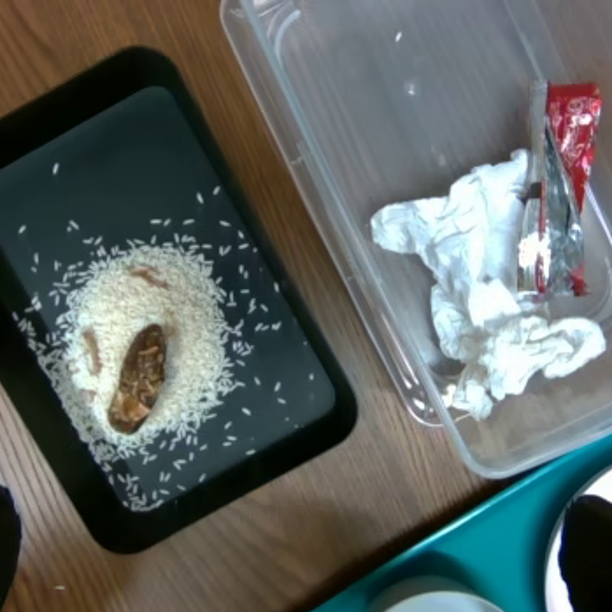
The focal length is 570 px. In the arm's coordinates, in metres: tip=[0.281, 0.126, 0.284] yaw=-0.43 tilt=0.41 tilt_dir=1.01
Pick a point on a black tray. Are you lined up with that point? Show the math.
Black tray: pixel (113, 128)
Spot straight below the gripper: (266, 346)
Gap right in the picture ≈ -0.101 m
Gap up in the picture ≈ 0.141 m
Picture right, in the arm's axes = (cos(yaw), sin(yaw)) = (cos(-0.43), sin(-0.43)) = (0.909, -0.417)
Picture up, in the arm's axes = (-sin(yaw), cos(yaw)) = (0.417, 0.909)
Move = gap right · picture right + gap up · picture up = -0.101 · (0.909, -0.417) + 0.141 · (0.417, 0.909) = (-0.033, 0.170) m
Target = tip + move = (0.281, 0.126) + (-0.033, 0.170) = (0.248, 0.296) m
Distance to move = √((-0.033)² + 0.170²) = 0.173 m
Lined up (within 0.02 m)? 0.173 ≥ 0.02, so no
